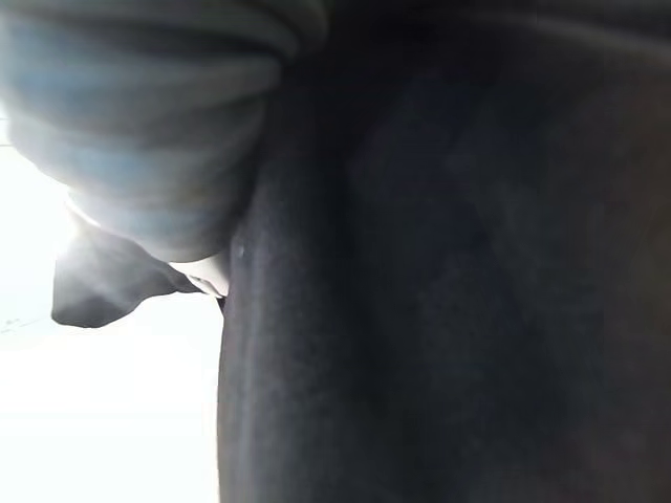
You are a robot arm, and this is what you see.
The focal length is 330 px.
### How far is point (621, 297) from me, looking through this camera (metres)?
0.043 m

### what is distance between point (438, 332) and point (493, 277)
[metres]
0.012 m

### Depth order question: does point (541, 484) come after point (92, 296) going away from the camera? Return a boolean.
False

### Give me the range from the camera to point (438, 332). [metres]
0.047 m

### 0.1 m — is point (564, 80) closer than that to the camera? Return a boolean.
True

